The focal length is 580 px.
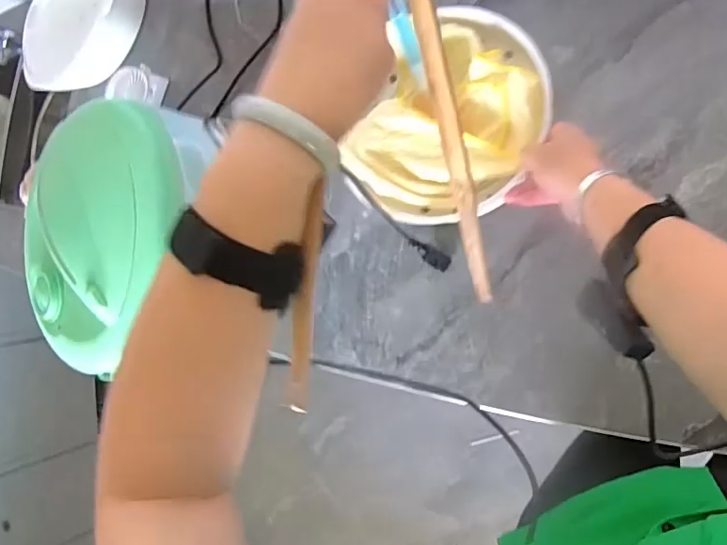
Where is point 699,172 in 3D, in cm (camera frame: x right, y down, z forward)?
(33.6, -11.0, 51.5)

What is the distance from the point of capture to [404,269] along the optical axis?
66.8 cm

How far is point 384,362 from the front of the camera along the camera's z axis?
683 mm

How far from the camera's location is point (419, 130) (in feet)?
1.869

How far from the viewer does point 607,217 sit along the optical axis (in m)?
0.398

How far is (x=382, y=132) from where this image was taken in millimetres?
582

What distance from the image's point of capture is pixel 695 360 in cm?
30.5

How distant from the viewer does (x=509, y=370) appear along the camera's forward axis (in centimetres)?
61.3

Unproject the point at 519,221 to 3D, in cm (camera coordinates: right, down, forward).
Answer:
(16.7, -5.6, 60.7)

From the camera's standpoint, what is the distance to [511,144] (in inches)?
22.35

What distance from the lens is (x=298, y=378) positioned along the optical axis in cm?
32.4

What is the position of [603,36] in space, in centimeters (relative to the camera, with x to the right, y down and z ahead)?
(24.6, -26.7, 56.2)
